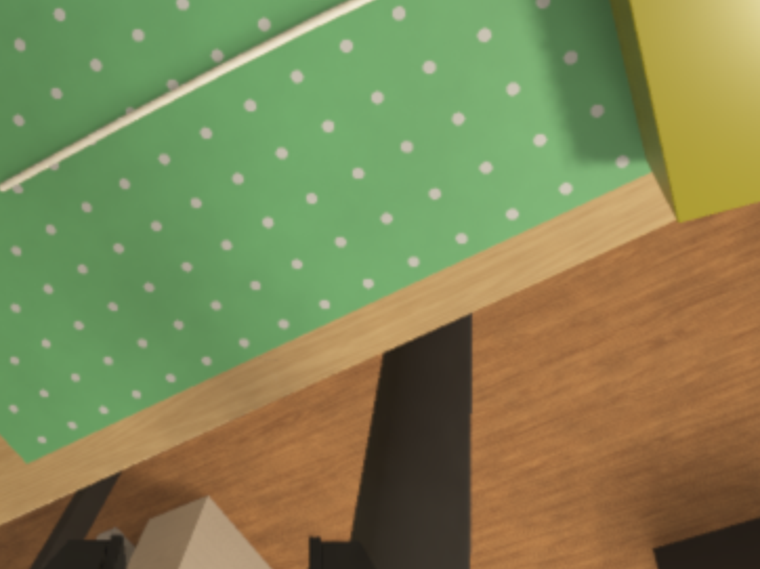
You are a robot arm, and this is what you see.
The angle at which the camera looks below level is 61 degrees.
